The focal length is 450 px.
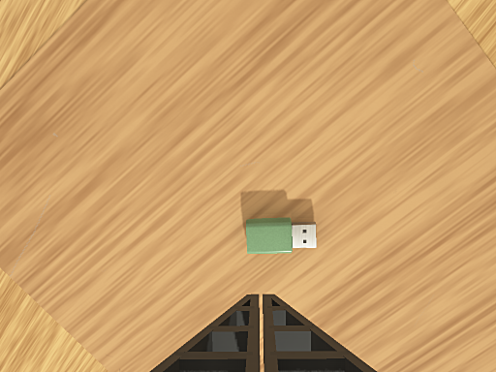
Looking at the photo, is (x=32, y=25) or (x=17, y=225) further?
(x=17, y=225)

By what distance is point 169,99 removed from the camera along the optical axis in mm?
213

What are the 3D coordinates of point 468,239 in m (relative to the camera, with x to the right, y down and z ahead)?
(0.109, 0.027, 0.224)

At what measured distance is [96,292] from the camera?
0.240 meters

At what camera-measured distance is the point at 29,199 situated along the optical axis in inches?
8.98

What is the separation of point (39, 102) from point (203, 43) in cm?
8.4

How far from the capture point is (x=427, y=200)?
0.220 m

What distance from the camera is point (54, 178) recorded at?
225 mm

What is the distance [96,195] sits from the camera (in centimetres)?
22.6

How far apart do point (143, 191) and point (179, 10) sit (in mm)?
87

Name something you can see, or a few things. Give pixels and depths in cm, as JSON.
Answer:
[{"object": "USB stick", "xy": [279, 235], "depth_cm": 21.7}]

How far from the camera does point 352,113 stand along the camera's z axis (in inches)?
8.30

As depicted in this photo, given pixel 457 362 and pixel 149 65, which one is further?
pixel 457 362

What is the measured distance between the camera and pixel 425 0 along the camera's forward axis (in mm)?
197

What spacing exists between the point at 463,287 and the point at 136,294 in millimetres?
169

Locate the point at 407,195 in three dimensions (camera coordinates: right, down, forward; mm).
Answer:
(78, 4, 219)

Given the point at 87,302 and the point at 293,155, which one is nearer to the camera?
the point at 293,155

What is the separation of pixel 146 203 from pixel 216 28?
0.091 metres
